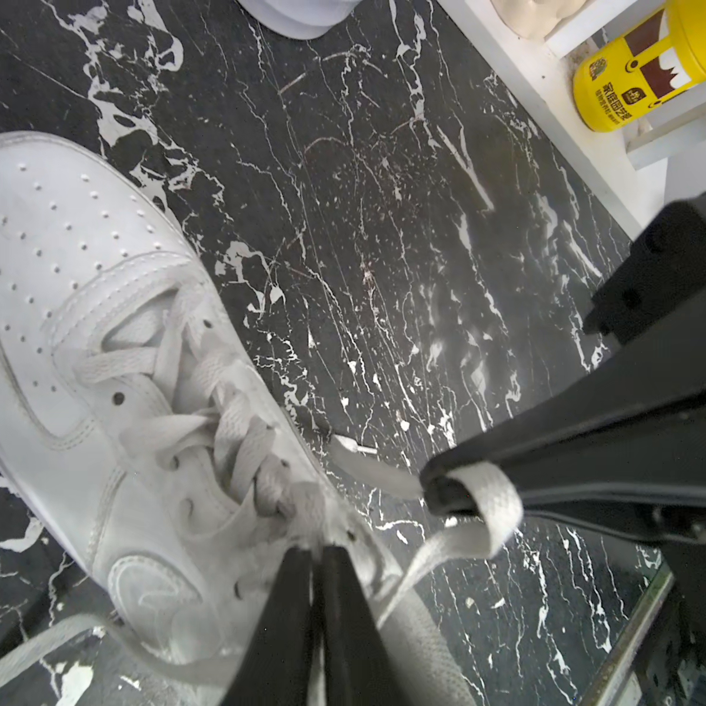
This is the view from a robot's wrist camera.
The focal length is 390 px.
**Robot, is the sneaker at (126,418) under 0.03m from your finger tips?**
no

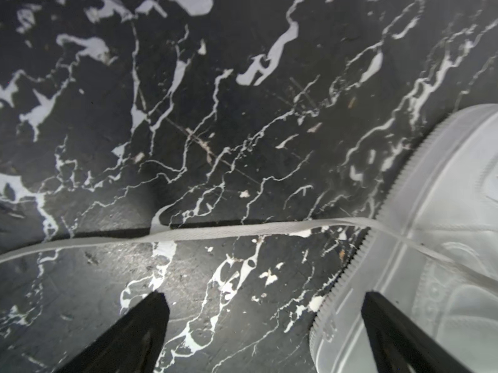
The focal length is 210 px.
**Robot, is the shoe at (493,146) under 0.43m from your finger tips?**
yes

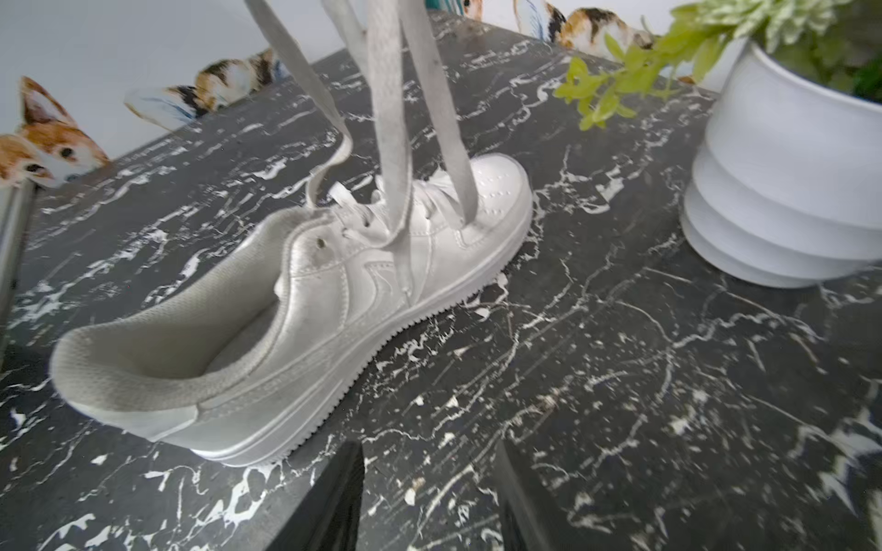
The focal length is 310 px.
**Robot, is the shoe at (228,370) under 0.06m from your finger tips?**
no

